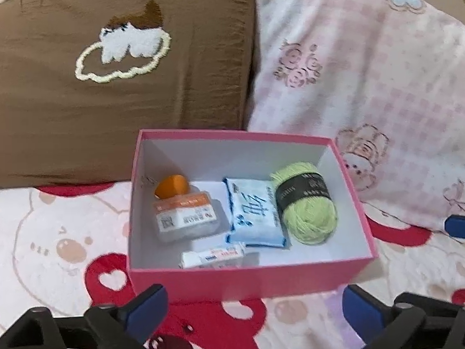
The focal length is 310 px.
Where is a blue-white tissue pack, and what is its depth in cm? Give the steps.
Position in the image: (254, 212)
Edges: (230, 215), (277, 211)
Size in the image = √((277 − 230)² + (215 − 211)²) = 47 px
True size ≈ 7.0 cm
Depth = focal length × true size / size in the image = 310 × 7.0 / 47 = 46.2 cm
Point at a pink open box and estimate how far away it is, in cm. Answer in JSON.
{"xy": [248, 279], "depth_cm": 33.8}
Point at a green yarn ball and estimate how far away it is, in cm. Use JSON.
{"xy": [305, 205], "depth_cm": 42.7}
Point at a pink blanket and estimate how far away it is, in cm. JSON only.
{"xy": [394, 96], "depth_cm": 42.5}
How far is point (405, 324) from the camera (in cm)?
8.2
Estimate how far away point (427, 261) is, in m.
0.490
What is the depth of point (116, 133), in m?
0.412
